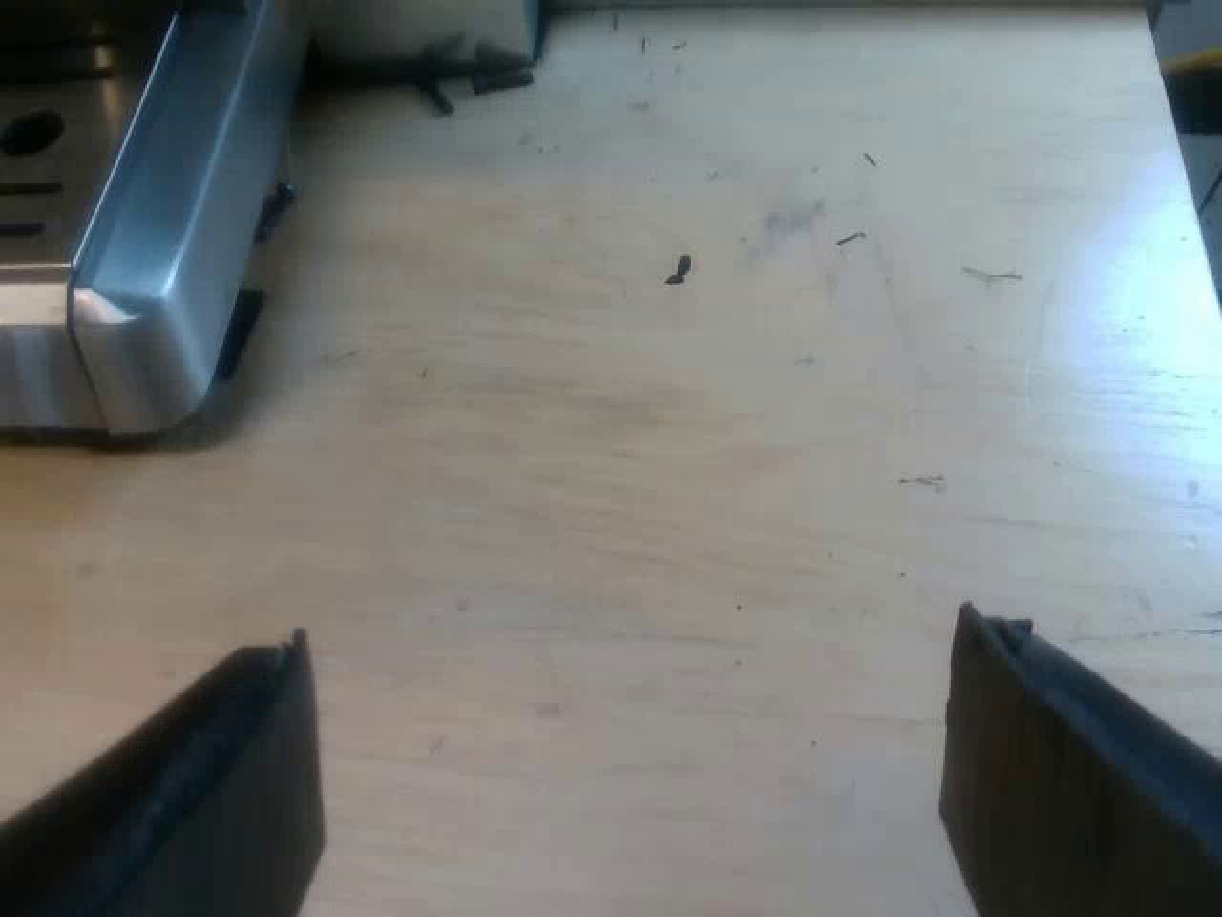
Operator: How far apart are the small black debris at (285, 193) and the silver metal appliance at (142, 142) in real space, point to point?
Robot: About 0.066 metres
